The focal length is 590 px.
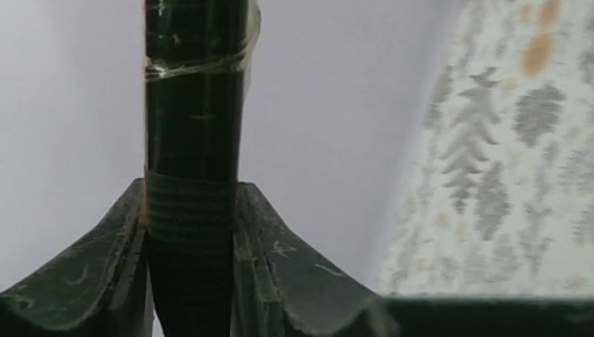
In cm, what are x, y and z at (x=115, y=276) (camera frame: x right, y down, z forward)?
(-2.5, 1.5, 8.0)

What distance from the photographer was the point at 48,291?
67 mm

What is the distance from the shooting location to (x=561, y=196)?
1.620 ft

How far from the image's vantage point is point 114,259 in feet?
0.28

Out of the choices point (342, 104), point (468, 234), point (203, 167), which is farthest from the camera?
point (342, 104)

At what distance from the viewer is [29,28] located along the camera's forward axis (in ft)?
2.15

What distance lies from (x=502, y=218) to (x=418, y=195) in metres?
0.17

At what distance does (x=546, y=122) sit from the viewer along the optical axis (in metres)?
0.53

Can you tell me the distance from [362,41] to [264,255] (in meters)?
0.68

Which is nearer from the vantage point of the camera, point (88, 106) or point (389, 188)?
point (88, 106)

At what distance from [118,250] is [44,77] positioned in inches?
25.82

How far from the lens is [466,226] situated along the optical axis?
2.015 feet

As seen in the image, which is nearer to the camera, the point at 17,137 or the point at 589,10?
the point at 589,10

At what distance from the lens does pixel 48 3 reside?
656mm

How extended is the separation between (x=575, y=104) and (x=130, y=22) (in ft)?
1.55

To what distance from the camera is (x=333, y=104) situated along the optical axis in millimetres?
757

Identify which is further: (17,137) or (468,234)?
(17,137)

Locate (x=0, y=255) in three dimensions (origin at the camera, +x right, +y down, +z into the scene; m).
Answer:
(-0.373, 0.111, 0.706)

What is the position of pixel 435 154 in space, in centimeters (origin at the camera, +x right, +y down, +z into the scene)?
(15.5, -1.8, 70.5)

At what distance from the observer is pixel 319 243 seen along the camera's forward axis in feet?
2.60

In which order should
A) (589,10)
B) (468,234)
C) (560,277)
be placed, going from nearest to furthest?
(560,277) < (589,10) < (468,234)

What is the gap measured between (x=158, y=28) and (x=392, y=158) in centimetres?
71.4

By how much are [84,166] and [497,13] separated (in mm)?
505
